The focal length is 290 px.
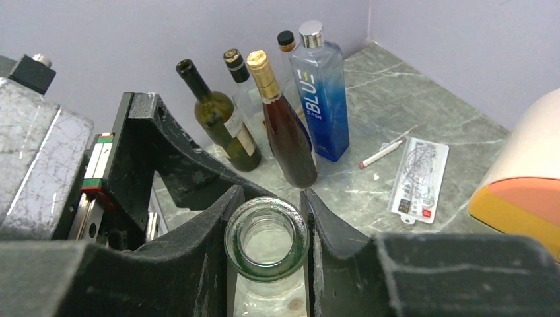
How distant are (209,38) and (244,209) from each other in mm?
547

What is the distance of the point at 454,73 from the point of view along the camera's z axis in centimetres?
61.9

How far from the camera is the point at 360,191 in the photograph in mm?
580

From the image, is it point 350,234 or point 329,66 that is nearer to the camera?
point 350,234

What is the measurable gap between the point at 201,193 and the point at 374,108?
0.564m

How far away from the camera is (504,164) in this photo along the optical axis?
0.358 metres

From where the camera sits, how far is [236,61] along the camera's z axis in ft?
1.491

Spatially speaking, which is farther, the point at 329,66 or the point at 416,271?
the point at 329,66

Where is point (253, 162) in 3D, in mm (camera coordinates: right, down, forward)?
(-72, 13, 647)

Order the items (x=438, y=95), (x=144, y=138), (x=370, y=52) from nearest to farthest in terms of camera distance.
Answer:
(x=144, y=138) < (x=438, y=95) < (x=370, y=52)

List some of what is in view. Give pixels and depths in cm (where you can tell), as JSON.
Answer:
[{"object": "round cream-and-orange box", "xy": [521, 191], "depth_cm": 32.0}, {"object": "white card", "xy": [418, 174], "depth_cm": 56.5}, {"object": "pen", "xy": [382, 154], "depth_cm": 60.5}, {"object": "clear empty wine bottle", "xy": [267, 241]}]

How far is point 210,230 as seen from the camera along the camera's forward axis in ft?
0.280

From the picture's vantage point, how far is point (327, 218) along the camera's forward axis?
9.6cm

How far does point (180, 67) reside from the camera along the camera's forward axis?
451mm

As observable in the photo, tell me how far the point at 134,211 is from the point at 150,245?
0.296 ft

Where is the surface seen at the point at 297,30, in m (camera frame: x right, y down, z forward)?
(0.029, -0.300, 0.677)

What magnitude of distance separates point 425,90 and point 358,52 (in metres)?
0.218

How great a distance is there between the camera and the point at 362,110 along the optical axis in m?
0.682
